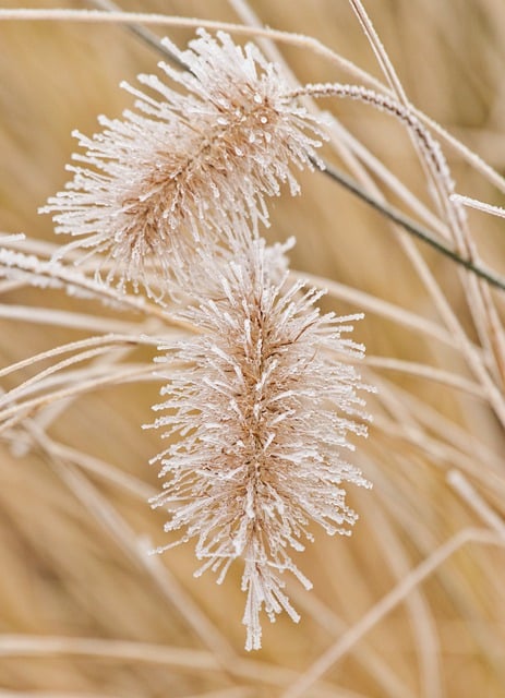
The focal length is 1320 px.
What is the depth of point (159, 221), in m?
0.256
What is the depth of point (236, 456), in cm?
25.4
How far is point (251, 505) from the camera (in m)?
0.246
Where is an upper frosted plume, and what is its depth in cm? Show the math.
Location: (187, 164)
Endpoints: (62, 253), (280, 76)
Span in the image = √((280 − 62)² + (253 − 76)²) = 281 px
Real span ≈ 5.5 cm
Distance from the camera = focal length × real span / span in the image = 1320 × 5.5 / 281 = 25.8 cm
